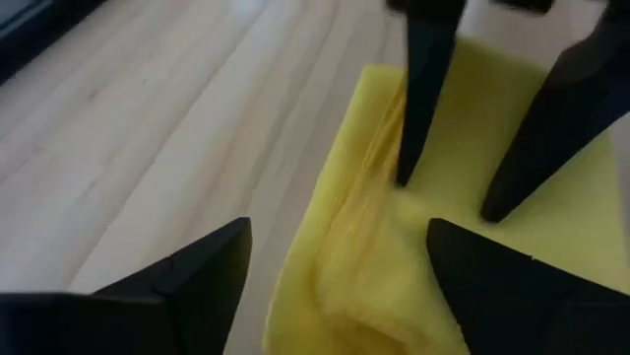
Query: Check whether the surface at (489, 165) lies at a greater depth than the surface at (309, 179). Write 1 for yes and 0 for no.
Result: 0
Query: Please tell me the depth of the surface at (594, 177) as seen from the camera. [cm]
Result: approx. 12.5cm
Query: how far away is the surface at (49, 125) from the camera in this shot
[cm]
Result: approx. 17.9cm
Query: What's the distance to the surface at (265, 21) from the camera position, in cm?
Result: approx. 22.6cm
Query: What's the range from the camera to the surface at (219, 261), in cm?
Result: approx. 7.8cm
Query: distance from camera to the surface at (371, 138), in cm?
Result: approx. 13.4cm
